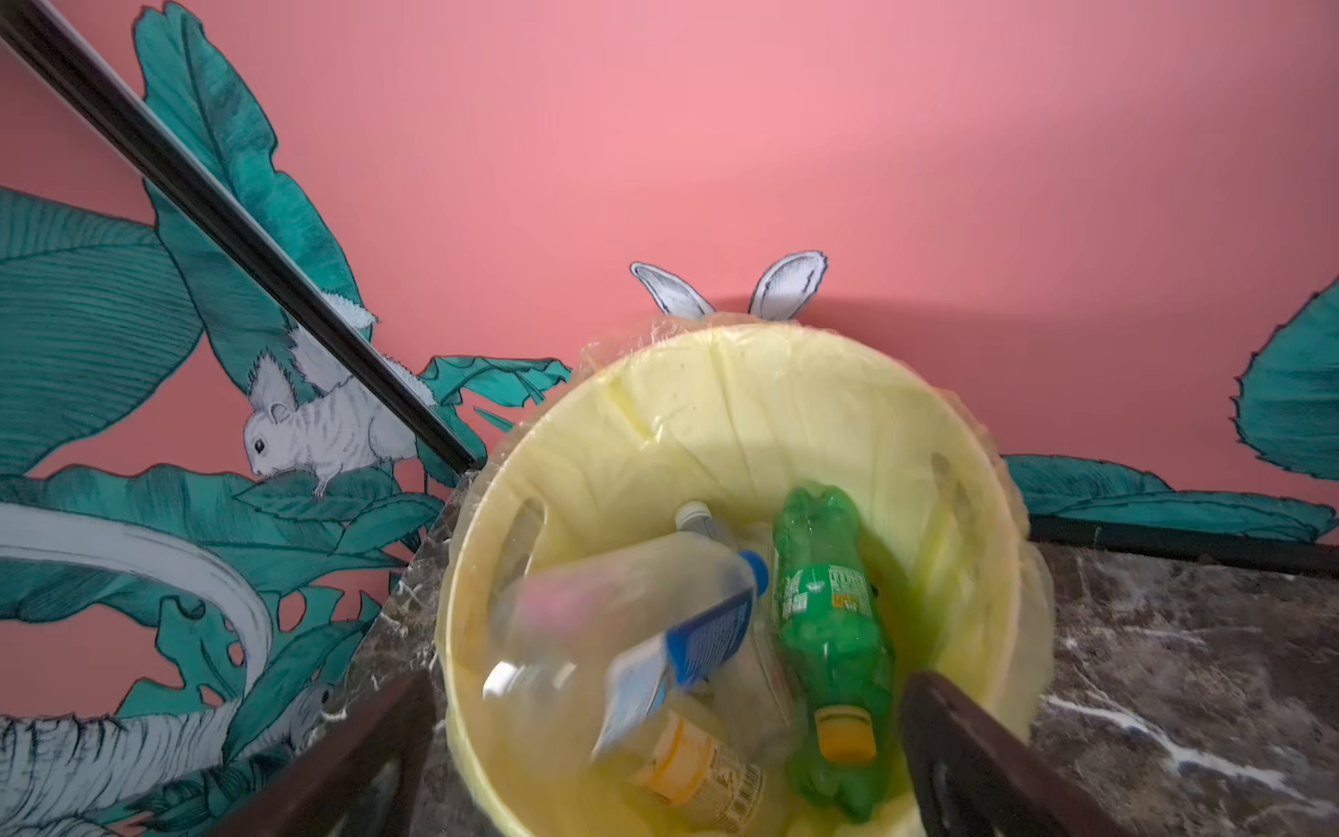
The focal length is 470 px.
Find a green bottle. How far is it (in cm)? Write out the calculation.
Position in the image: (826, 637)
Opposite edges: (782, 658), (892, 650)
Size in pixels = sqrt((892 - 782)^2 + (658 - 650)^2) = 110 px
True size ≈ 6.5 cm
Distance = focal length * true size / size in pixels = 470 * 6.5 / 110 = 27.8 cm
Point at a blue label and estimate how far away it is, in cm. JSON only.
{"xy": [712, 641], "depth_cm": 26.2}
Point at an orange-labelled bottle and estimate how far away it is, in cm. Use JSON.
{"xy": [696, 775], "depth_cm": 24.4}
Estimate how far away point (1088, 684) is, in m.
0.369
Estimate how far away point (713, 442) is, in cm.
36.7
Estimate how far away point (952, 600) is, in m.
0.234
